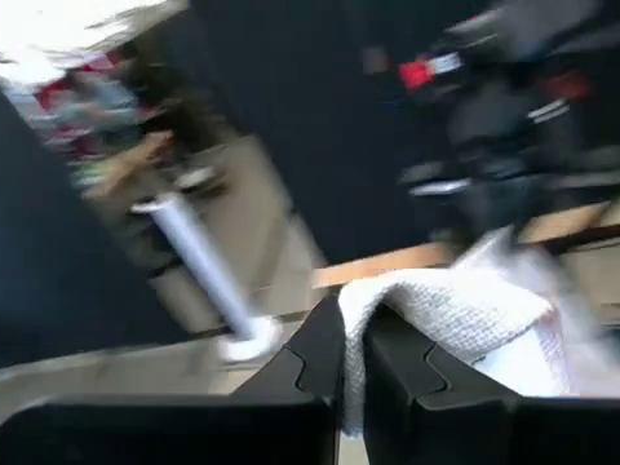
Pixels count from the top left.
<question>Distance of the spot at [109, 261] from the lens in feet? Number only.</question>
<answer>7.5</answer>
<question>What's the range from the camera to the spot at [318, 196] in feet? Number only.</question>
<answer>3.9</answer>
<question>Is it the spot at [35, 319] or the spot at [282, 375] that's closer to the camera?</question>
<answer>spot at [282, 375]</answer>
